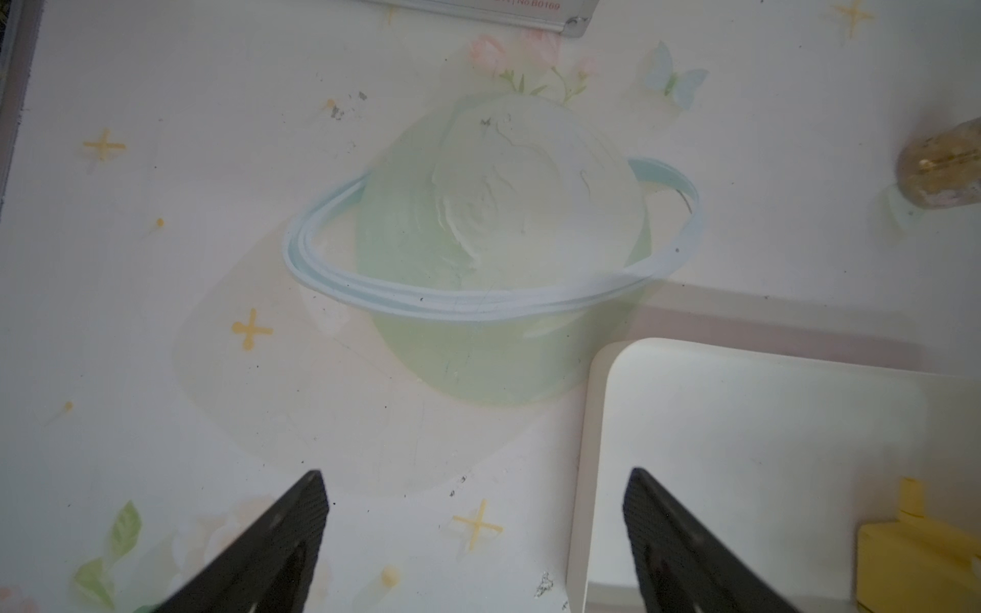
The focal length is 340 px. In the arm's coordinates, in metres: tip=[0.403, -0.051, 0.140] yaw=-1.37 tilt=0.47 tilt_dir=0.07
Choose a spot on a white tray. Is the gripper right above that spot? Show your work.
White tray: pixel (781, 443)
Spot straight below the gripper: (467, 380)
Error right in the picture ≈ 0.218 m
Error up in the picture ≈ -0.046 m
Picture right, in the arm's axes = (cos(yaw), sin(yaw)) = (cos(-1.37), sin(-1.37)) = (0.199, -0.980)
Picture up, in the arm's axes = (-sin(yaw), cos(yaw)) = (0.980, 0.199)
Move = error right × picture right + error up × picture up = 0.218 × (0.199, -0.980) + (-0.046) × (0.980, 0.199) = (-0.002, -0.223) m
New position = tip + move = (0.403, -0.051) + (-0.002, -0.223) = (0.401, -0.274) m
Distance to move = √((-0.002)² + (-0.223)²) = 0.223 m
Lined up (within 0.02 m)? 0.223 ≥ 0.02, so no
